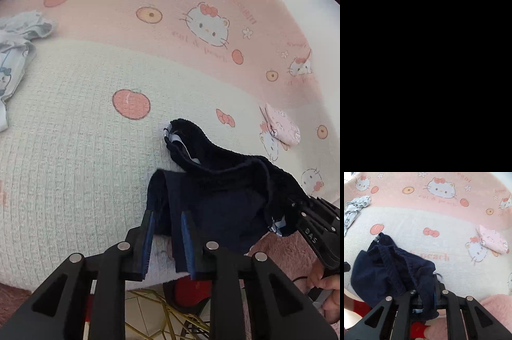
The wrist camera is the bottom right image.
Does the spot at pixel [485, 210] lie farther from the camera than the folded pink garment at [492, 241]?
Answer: Yes.
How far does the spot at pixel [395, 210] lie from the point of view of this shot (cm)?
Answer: 29.1
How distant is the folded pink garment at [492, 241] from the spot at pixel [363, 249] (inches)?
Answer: 19.7
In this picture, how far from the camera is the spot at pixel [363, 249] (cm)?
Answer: 18.9
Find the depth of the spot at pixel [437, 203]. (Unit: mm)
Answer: 360
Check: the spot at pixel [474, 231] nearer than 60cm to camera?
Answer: Yes.
